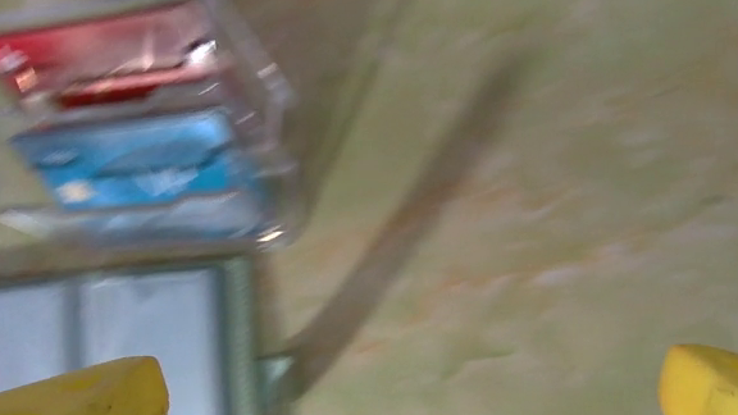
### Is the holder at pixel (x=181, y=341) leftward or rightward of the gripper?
left

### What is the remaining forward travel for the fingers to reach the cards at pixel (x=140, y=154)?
10 cm

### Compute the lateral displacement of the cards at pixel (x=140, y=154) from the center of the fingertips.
10 cm left

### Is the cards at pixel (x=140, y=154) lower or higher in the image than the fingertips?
higher

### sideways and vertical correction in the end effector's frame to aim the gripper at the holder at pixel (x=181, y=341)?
9 cm left, 7 cm down

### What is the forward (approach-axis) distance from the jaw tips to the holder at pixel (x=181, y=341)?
9 cm

